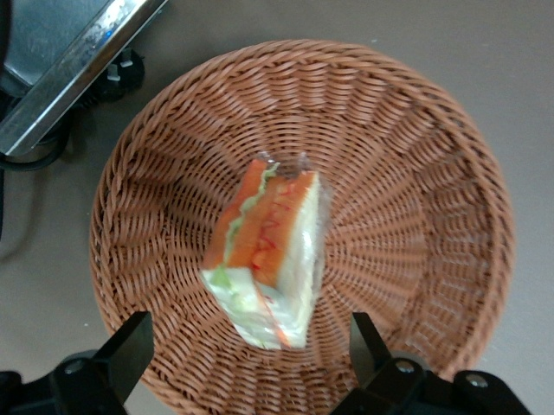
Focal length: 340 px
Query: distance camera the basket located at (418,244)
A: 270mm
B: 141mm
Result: A
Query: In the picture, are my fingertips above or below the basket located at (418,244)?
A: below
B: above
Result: A
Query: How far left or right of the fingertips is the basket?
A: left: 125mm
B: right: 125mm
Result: B
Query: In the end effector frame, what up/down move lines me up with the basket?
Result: up: 8mm
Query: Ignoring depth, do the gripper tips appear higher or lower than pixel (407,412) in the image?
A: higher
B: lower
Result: A
